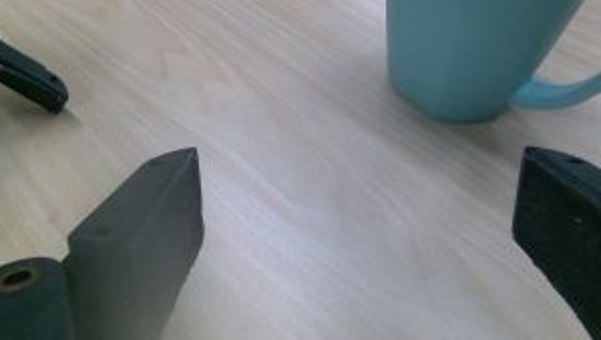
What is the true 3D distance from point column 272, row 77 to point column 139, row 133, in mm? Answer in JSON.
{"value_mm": 77}
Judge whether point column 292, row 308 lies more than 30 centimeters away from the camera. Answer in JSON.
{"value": false}
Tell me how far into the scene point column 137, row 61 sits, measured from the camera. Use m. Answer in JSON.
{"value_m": 0.261}
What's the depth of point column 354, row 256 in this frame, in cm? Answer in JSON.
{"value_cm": 18.5}
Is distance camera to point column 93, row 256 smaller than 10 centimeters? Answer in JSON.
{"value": true}
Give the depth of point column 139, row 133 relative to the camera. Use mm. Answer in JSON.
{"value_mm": 230}
